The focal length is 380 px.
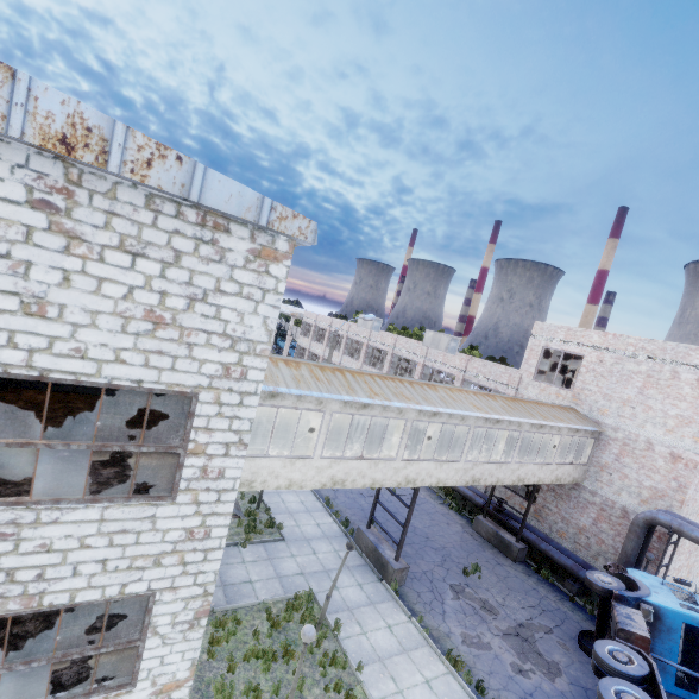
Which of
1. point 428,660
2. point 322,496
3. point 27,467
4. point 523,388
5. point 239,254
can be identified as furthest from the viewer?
point 523,388

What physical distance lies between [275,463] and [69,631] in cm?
648

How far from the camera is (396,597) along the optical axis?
1405cm

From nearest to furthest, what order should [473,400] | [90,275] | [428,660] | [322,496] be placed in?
1. [90,275]
2. [428,660]
3. [473,400]
4. [322,496]

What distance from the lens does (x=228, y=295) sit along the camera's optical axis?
676cm

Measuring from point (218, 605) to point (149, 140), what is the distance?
12883mm

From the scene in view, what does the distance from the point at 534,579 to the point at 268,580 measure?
12.8 meters

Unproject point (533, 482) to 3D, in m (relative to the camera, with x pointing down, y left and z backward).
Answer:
(6.18, -8.54, -17.39)

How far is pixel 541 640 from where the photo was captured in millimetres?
13877

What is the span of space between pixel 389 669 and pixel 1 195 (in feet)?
46.9

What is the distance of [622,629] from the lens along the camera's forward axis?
1103 cm

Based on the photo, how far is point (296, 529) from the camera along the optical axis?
17.0 m

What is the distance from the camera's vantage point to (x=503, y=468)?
1607cm

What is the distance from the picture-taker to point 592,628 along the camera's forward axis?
15.3 m

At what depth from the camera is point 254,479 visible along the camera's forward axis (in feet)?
34.7

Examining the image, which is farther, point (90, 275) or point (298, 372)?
point (298, 372)

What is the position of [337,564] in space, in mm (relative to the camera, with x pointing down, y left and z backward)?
(8812, 504, -15339)

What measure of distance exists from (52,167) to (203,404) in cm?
410

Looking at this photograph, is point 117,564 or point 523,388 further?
point 523,388

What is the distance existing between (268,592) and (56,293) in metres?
11.9

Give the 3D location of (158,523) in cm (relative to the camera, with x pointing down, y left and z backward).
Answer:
(321, 351, -695)

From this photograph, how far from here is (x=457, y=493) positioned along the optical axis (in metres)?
25.7
